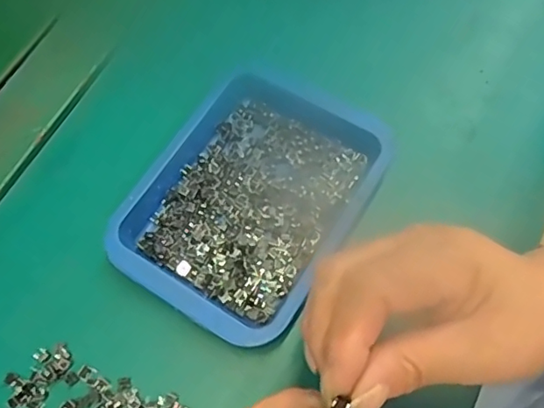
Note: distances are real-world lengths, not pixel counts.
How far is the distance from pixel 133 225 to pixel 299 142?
0.12 m

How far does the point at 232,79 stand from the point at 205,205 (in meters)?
0.09

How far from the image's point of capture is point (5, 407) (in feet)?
0.99

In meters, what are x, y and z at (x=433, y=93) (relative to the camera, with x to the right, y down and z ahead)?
(0.108, -0.074, 0.381)

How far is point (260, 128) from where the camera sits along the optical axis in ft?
1.19

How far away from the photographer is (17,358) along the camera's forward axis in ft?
1.04

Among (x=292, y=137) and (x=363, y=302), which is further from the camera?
(x=292, y=137)

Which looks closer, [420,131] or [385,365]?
[385,365]

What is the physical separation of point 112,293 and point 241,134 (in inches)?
5.03

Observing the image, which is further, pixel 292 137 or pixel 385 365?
pixel 292 137

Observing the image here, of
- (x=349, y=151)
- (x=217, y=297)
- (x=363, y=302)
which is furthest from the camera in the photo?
(x=349, y=151)

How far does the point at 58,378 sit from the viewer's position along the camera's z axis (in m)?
0.31

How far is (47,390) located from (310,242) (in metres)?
0.17

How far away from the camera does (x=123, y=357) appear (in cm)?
31.7

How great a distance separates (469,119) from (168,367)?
0.798ft

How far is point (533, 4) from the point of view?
0.40 meters

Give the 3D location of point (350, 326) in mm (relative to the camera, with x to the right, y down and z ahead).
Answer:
(28, 44, 201)

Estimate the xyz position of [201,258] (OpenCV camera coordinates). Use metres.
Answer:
(-0.041, 0.032, 0.326)

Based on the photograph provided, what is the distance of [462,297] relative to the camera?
0.21 metres

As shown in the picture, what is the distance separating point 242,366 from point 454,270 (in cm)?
15.1

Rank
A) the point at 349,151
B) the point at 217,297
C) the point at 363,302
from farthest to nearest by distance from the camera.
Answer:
the point at 349,151 > the point at 217,297 > the point at 363,302

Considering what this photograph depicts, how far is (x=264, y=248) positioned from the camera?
329 millimetres

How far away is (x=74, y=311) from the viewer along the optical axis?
0.33 meters
